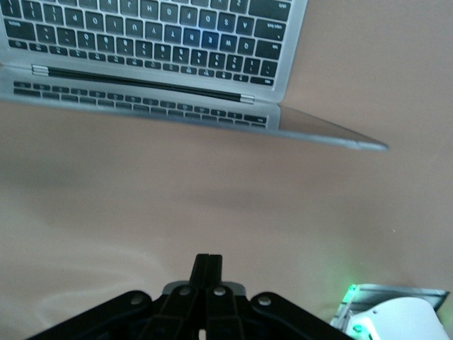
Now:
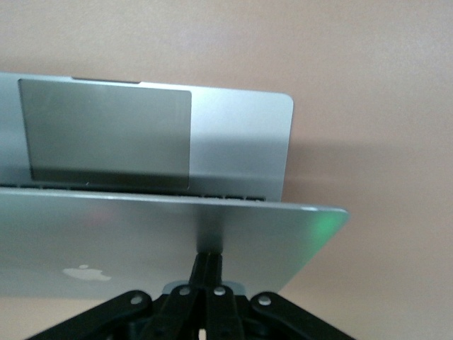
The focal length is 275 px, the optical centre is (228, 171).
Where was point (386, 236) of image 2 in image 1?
[399, 45]
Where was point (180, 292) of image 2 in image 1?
on the gripper
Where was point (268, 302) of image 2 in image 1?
on the gripper
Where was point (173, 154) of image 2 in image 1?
out of view
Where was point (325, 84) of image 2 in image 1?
out of view
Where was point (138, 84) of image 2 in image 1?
out of view
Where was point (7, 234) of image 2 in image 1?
out of view
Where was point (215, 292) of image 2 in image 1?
on the gripper
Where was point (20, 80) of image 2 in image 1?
out of view
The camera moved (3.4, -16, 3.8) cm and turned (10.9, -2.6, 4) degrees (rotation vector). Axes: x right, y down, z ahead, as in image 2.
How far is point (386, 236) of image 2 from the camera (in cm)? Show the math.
In image 1: (399, 45)
Lens distortion: small
With the camera's turn undone = (399, 45) rotated by (-10.9, 2.6, -4) degrees = (397, 90)
Shift in y = 90 - 236 = -146 px
Pixels from centre = 90 - 171 = -81 px
Depth = (focal length × move down - pixels from centre × move ahead) / shift = (275 × (-16) - (-81) × 3.8) / (-146) = (-4400 - (-307.8)) / (-146) = -4092.2 / (-146) = 28.0 cm
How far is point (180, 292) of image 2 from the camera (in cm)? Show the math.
In image 1: it moves with the camera, so can't triangulate
Depth ≈ 11.6 cm
